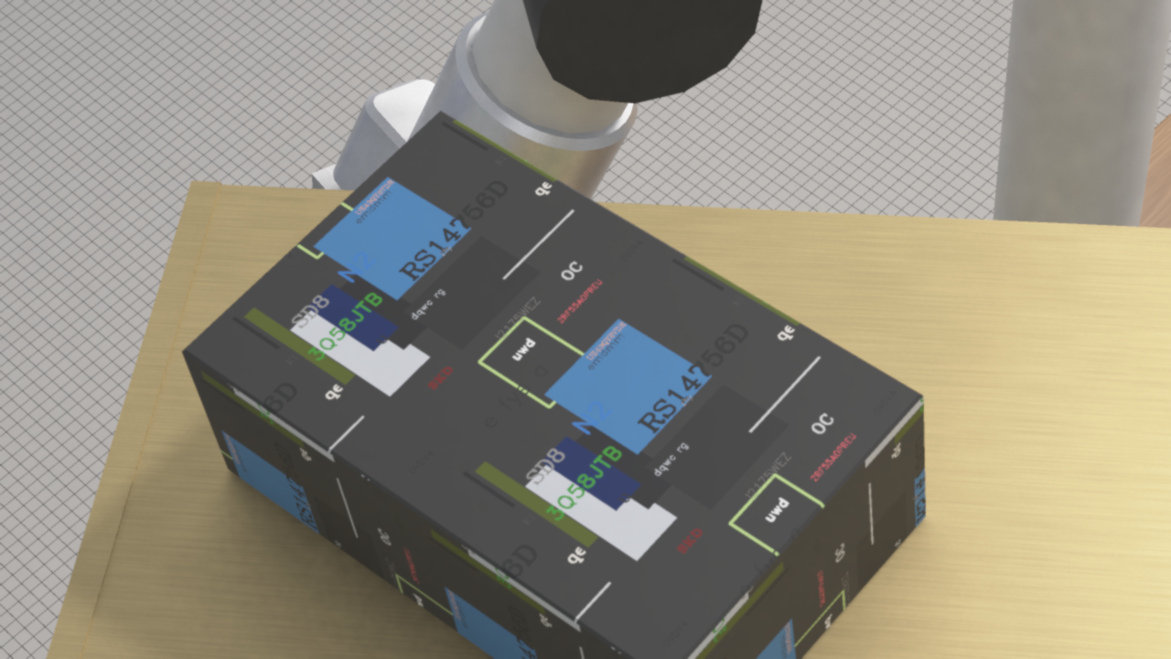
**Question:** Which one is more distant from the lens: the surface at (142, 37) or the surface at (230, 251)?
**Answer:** surface at (142, 37)

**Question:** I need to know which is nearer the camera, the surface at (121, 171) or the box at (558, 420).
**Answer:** box at (558, 420)

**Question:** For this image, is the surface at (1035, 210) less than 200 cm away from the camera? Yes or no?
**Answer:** Yes

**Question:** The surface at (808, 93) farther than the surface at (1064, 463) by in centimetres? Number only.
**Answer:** 199

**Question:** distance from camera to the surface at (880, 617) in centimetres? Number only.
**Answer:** 67

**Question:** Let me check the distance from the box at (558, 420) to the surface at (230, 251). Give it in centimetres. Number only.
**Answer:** 16

